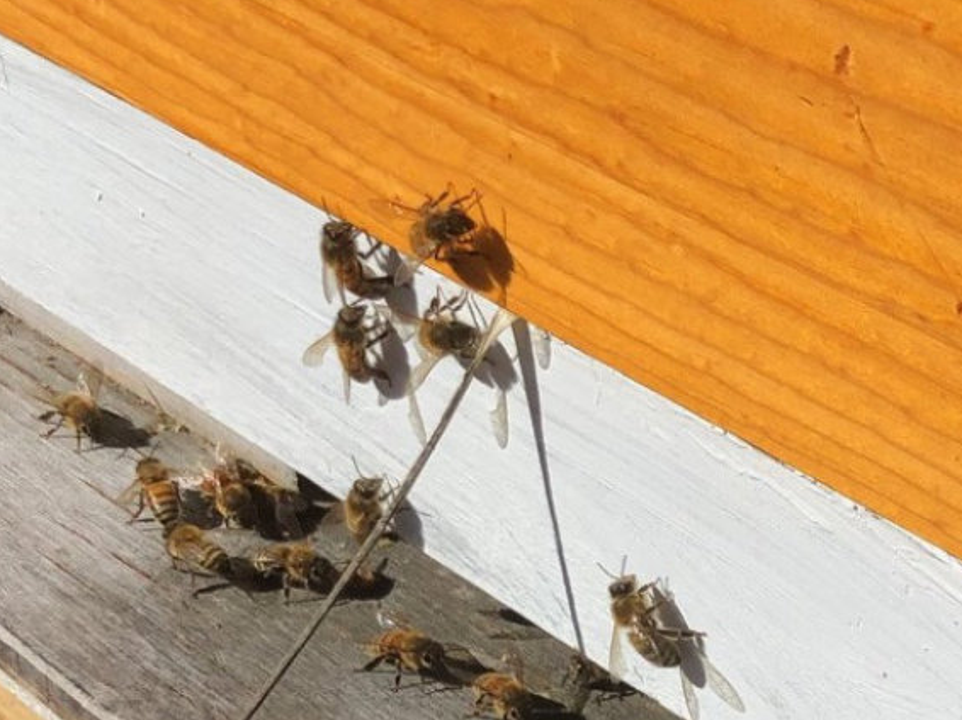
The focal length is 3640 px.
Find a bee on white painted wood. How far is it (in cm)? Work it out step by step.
Location: (461, 348)
Edges: (442, 299), (500, 447)
Span in pixels = sqrt((500 - 442)^2 + (447 - 299)^2) = 159 px
Real span ≈ 1.9 cm
Depth = focal length * real span / span in pixels = 3640 * 1.9 / 159 = 43.5 cm
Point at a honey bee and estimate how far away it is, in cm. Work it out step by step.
Location: (662, 639)
Edges: (611, 583), (729, 705)
Span in pixels = sqrt((729 - 611)^2 + (705 - 583)^2) = 170 px
Real span ≈ 2.1 cm
Depth = focal length * real span / span in pixels = 3640 * 2.1 / 170 = 45.0 cm
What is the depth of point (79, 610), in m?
0.494
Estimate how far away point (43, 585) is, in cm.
50.0
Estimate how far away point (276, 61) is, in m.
0.448
